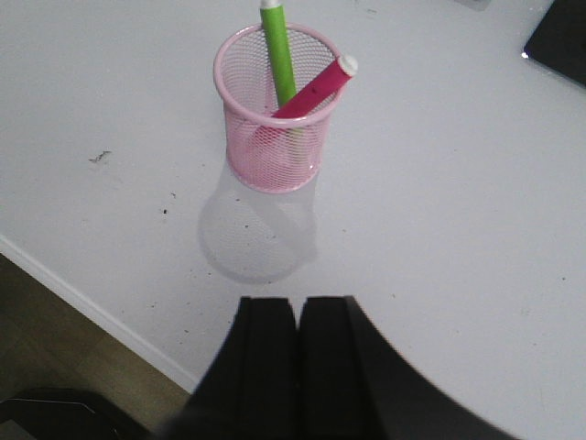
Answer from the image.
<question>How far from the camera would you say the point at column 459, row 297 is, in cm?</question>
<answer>34.6 centimetres</answer>
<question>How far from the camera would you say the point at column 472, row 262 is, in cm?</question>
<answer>36.0 centimetres</answer>
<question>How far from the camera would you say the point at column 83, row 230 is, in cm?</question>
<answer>34.6 centimetres</answer>
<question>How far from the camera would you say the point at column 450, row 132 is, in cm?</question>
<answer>41.7 centimetres</answer>
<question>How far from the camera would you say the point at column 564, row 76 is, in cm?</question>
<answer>45.9 centimetres</answer>
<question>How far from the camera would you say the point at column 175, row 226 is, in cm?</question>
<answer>35.3 centimetres</answer>
